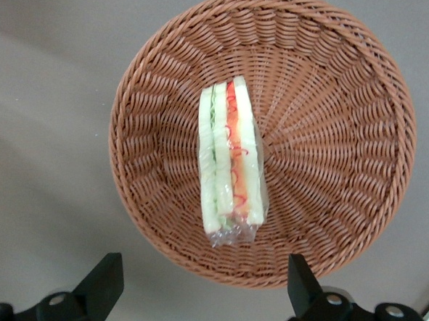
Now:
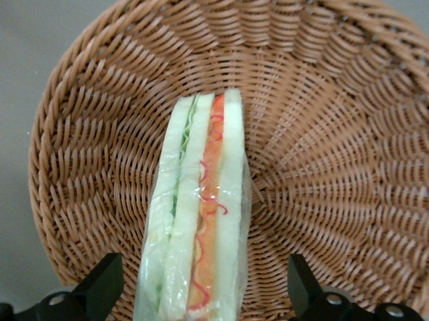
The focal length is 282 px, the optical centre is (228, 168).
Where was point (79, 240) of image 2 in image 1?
[147, 202]
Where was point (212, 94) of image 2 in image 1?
[224, 82]
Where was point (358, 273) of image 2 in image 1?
[350, 195]
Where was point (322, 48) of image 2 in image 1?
[295, 38]
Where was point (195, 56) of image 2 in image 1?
[208, 58]
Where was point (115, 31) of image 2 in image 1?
[156, 52]
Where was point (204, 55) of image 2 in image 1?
[214, 56]
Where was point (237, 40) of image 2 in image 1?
[235, 42]
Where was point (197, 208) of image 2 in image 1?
[228, 153]
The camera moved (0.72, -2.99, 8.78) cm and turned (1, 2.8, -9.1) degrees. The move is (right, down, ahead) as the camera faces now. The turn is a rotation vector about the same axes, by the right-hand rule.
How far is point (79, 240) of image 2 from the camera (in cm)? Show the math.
Match in image 1: (147, 202)
Lens distortion: small
Corrected for the turn = (147, 202) rotated by (-1, -2.8, 9.1) degrees = (127, 193)
Shift in x = 127 - 79 = 48 px
Pixels from centre = 127 - 228 = -101 px
Depth = (focal length * move right - pixels from centre * move ahead) / shift = (282 * 0.72 - (-101) * 8.78) / 48 = (203.04 - (-886.78)) / 48 = 1089.82 / 48 = 22.7 cm
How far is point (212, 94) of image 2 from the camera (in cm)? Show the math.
Match in image 1: (224, 82)
Lens distortion: small
Corrected for the turn = (224, 82) rotated by (-1, -2.8, 9.1) degrees = (224, 87)
Shift in x = 224 - 212 = 12 px
Pixels from centre = 224 - 228 = -4 px
Depth = (focal length * move right - pixels from centre * move ahead) / shift = (282 * 0.72 - (-4) * 8.78) / 12 = (203.04 - (-35.12)) / 12 = 238.16 / 12 = 19.8 cm
